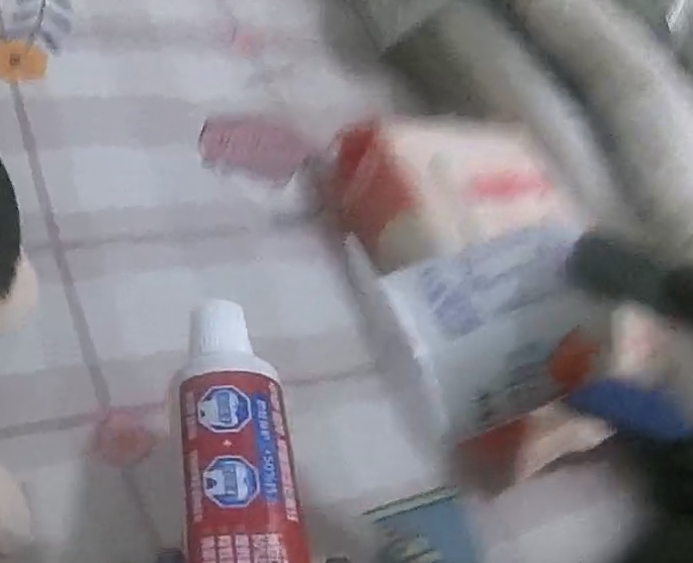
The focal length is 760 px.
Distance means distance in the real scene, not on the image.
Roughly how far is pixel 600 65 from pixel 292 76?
18.1 centimetres

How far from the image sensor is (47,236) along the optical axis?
297mm

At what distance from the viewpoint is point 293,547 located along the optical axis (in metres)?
0.129

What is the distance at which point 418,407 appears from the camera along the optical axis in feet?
1.086

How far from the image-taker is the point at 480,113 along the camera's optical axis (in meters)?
0.453

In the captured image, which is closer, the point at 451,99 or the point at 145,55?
the point at 145,55

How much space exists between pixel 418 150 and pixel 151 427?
18.9 centimetres

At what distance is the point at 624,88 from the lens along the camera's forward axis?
40.5cm

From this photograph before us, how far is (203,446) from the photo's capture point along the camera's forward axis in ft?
0.465

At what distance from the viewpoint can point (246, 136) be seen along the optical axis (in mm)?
389

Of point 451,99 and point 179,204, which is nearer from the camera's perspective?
point 179,204

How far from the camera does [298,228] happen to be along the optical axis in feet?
1.198

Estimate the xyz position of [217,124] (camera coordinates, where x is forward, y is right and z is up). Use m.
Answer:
(0.385, -0.065, 0.083)

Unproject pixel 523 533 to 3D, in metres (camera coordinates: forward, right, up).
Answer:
(0.316, 0.081, -0.109)

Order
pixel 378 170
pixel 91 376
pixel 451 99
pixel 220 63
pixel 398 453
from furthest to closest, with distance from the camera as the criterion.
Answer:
pixel 451 99 > pixel 220 63 > pixel 378 170 > pixel 398 453 > pixel 91 376

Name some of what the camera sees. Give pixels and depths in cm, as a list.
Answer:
- checked bed sheet (122,130): 35.3 cm
- red toothpaste tube (246,504): 13.2 cm

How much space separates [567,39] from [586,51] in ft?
0.045

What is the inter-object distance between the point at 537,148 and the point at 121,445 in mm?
279
